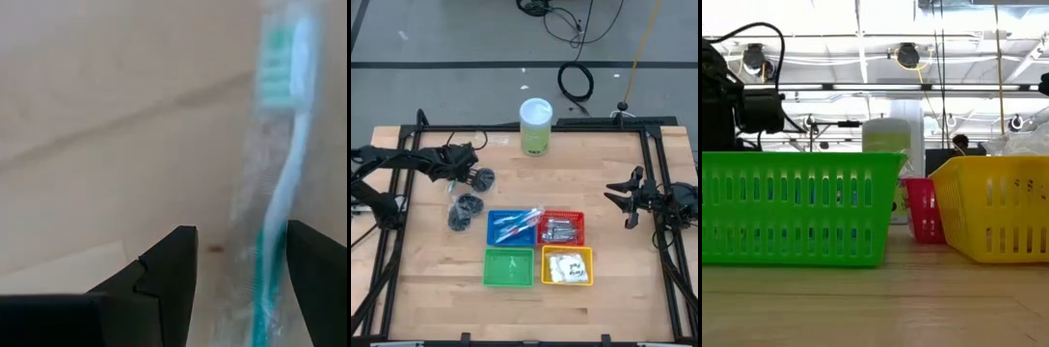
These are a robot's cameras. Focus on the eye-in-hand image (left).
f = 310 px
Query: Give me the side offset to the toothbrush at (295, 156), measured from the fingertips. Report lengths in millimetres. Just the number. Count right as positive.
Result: 22
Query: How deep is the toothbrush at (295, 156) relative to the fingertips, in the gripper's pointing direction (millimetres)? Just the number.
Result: 19
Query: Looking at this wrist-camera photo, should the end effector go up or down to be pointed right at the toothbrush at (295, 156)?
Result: up
